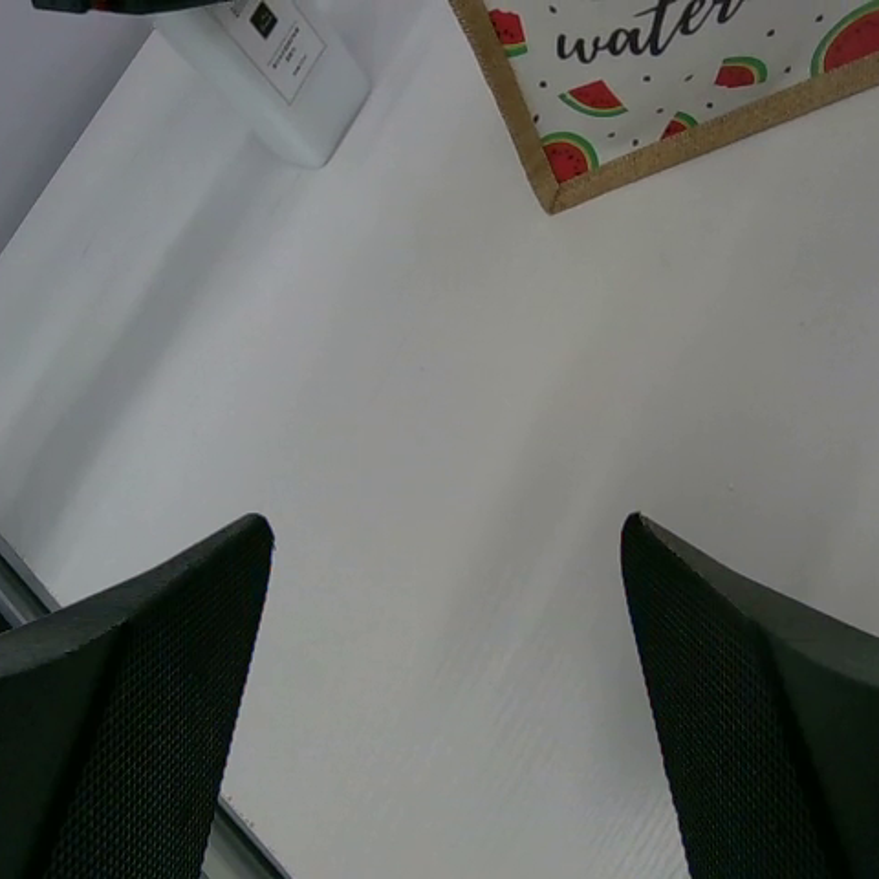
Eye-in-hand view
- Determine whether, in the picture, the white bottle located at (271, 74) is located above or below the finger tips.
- Above
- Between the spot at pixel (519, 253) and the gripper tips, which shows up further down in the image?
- The gripper tips
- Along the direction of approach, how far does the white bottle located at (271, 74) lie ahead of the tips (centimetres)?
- About 37.0 centimetres
